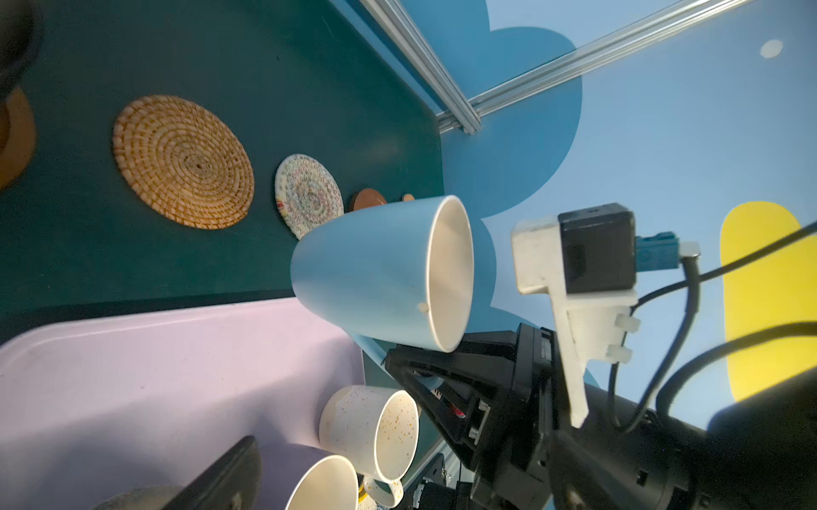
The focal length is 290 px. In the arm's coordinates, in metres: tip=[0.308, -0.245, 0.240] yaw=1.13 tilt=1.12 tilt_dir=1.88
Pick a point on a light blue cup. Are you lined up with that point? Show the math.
Light blue cup: pixel (381, 271)
Where the gripper would land, going straight down: (147, 391)
Offset right in the image ≈ 0.026 m
Offset up in the image ≈ 0.063 m
Image right, in the arm's axes = (cos(yaw), sin(yaw)) = (cos(1.13), sin(1.13)) = (0.427, 0.904)
Image up, in the arm's axes = (-sin(yaw), cos(yaw)) = (-0.904, 0.427)
Move = offset right · image right + offset up · image up = 0.026 · (0.427, 0.904) + 0.063 · (-0.904, 0.427) = (-0.046, 0.050) m
Goal = tip + move = (0.308, -0.245) + (-0.046, 0.050) = (0.262, -0.195) m
Distance to move = √((-0.046)² + 0.050²) = 0.068 m
Lined up (within 0.02 m)? 0.068 ≥ 0.02, so no
